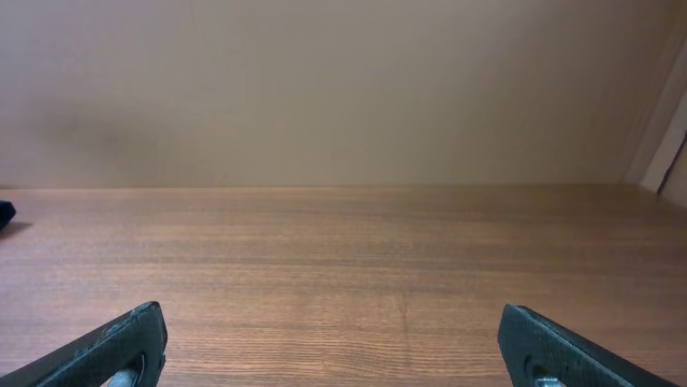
Input: How far back from the lens is pixel column 363, row 333?
a: 8.3 inches b: 12.8 inches
Output: b
Input: Please estimate how far pixel column 547, row 202 lies from pixel column 81, row 309.
a: 51.8 inches b: 107.4 inches c: 25.0 inches d: 222.5 inches
Output: c
Input: nearer the camera? pixel column 519, row 369 or pixel column 652, row 130
a: pixel column 519, row 369 b: pixel column 652, row 130
Output: a
Input: What's the distance from my viewpoint to pixel column 543, row 323?
a: 3.1 inches b: 0.7 inches c: 1.5 inches
Output: a
